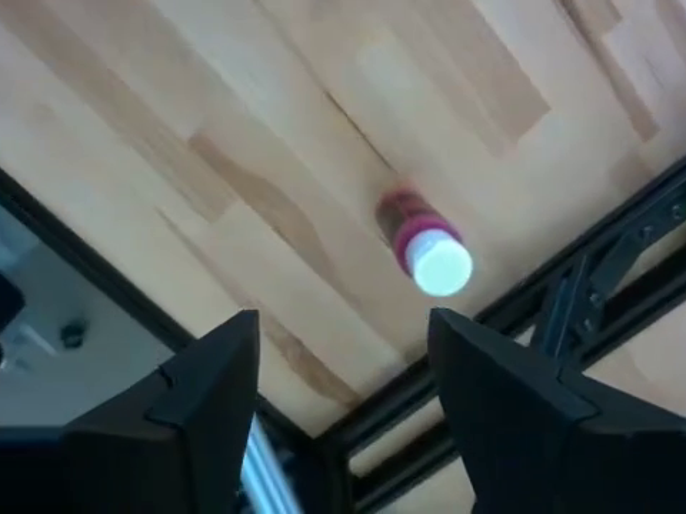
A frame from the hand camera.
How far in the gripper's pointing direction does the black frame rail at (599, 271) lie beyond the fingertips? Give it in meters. Depth-wise, along the approach, the black frame rail at (599, 271) lies in front of the fingers by 0.160 meters.
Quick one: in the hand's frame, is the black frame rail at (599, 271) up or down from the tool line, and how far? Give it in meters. The TCP, moving up or down in the gripper's frame to center on the black frame rail at (599, 271), needs to go 0.053 meters down.
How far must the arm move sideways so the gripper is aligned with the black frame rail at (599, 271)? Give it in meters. Centering the tool tip on the black frame rail at (599, 271) calls for a sideways translation of 0.162 meters right.
